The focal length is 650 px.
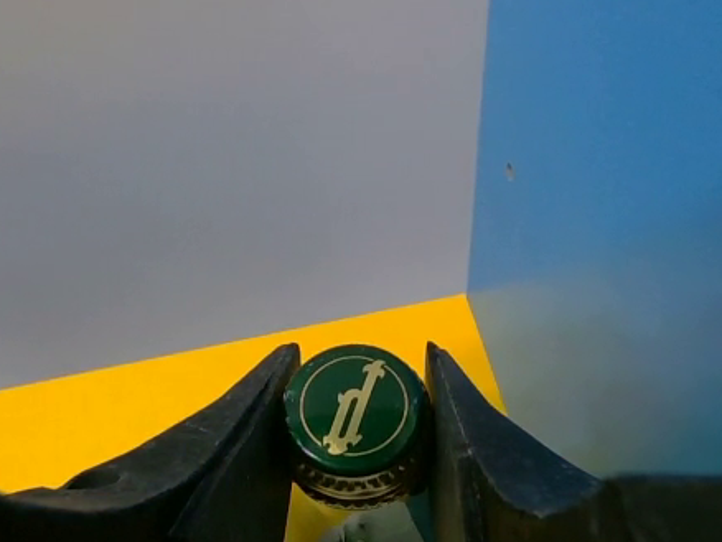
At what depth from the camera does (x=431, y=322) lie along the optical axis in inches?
13.63

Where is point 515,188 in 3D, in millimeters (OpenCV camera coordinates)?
(55, -29, 229)

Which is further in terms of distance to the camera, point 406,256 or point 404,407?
point 406,256

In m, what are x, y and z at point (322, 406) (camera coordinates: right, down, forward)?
(-0.007, 0.025, 0.120)

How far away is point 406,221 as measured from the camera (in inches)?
12.65

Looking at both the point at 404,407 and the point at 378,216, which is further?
the point at 378,216

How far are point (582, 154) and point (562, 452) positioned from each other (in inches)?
4.50

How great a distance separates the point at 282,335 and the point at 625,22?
0.872 feet

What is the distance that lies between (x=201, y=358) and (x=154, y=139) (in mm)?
120

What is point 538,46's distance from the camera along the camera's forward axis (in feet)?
0.584

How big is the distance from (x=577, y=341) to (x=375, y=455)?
0.101m

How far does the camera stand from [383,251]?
332 millimetres

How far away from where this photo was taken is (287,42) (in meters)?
0.256

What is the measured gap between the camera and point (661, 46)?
11.7 cm

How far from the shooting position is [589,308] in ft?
0.593

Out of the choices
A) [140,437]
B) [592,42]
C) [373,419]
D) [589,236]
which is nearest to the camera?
[373,419]

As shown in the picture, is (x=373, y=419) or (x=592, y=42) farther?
(x=592, y=42)

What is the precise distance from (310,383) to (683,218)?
0.256 feet

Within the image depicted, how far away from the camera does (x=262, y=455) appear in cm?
10.1

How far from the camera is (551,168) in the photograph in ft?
0.616

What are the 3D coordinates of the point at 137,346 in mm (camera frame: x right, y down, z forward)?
(-120, 41, 351)

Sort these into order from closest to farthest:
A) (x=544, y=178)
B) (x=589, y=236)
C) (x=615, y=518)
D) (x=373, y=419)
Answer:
(x=615, y=518)
(x=373, y=419)
(x=589, y=236)
(x=544, y=178)

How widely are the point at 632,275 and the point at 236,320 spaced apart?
9.43 inches
